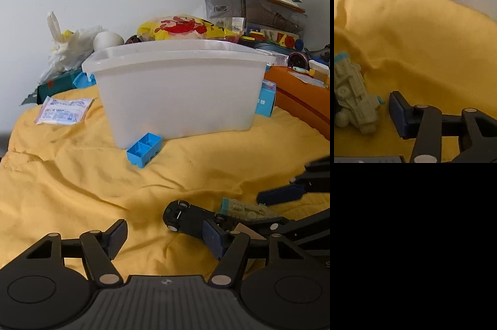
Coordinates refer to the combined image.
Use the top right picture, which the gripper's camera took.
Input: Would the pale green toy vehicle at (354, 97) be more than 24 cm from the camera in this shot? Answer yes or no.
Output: No.
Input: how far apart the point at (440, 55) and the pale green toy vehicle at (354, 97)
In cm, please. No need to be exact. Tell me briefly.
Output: About 9 cm.
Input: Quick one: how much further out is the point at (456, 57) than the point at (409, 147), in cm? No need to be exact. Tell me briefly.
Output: Roughly 5 cm.
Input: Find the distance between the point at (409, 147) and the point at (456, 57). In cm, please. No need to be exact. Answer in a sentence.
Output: That's roughly 9 cm.
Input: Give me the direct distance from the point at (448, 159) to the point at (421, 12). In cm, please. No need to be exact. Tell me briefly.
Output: Just about 15 cm.
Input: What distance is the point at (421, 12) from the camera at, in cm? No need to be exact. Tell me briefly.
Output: Approximately 22 cm.
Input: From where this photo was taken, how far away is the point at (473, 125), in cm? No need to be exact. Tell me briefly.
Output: Estimated at 9 cm.
